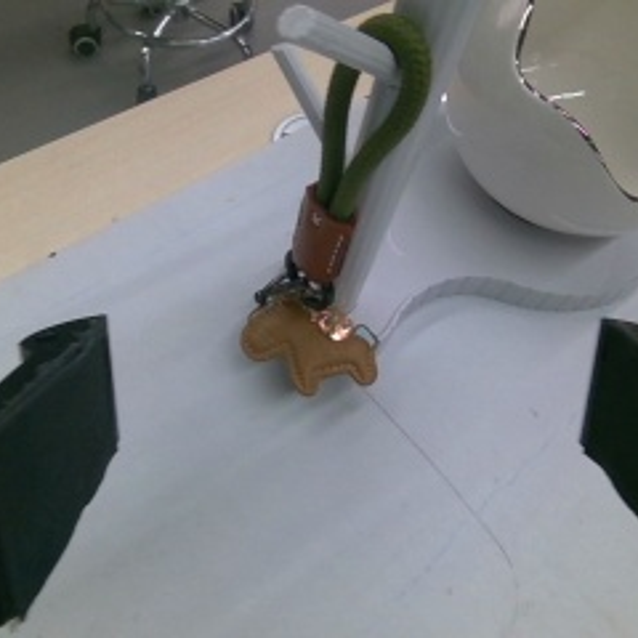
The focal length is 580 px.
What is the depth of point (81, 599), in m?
0.200
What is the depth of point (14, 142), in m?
1.115
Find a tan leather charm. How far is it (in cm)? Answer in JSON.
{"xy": [322, 237], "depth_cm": 19.5}
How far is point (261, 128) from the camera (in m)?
0.347
